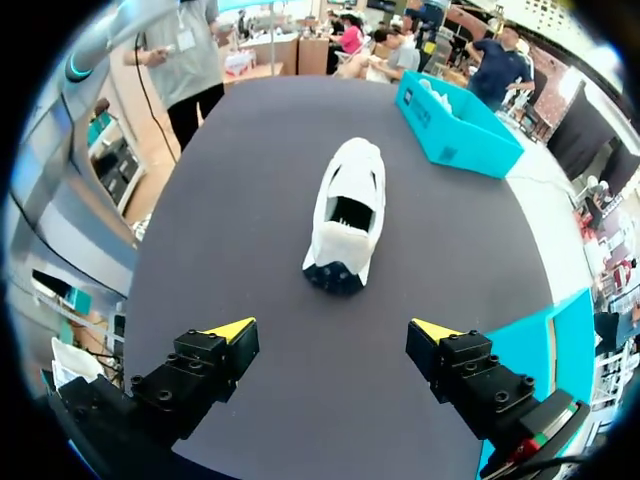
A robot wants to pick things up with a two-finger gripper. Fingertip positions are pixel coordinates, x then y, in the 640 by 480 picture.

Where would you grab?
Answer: [[308, 227], [378, 257]]

